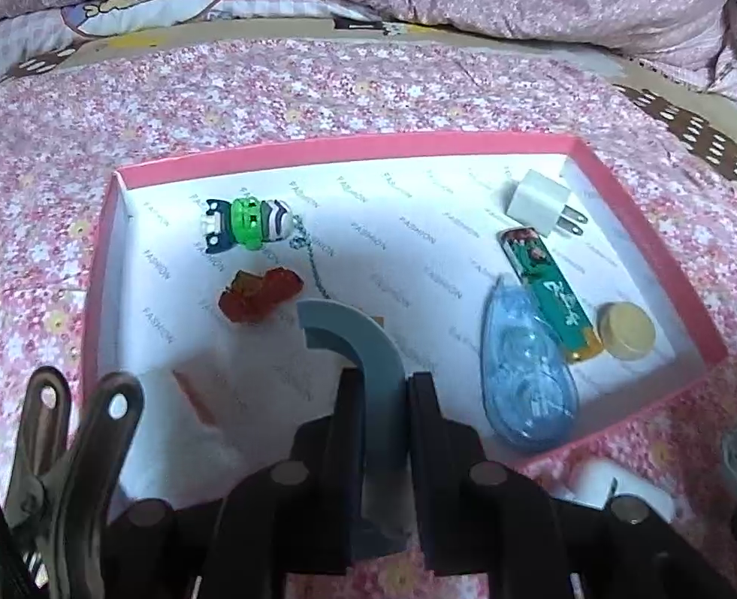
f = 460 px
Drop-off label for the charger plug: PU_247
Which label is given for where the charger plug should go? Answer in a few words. PU_247
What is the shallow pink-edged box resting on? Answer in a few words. a floral fabric
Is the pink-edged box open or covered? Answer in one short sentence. The box is open at the top.
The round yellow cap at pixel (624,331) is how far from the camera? 20.4 centimeters.
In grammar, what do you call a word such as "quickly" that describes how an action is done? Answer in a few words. an adverb
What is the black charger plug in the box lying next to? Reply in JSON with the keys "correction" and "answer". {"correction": "The charger plug is white, not black.", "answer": "a green item with a printed picture"}
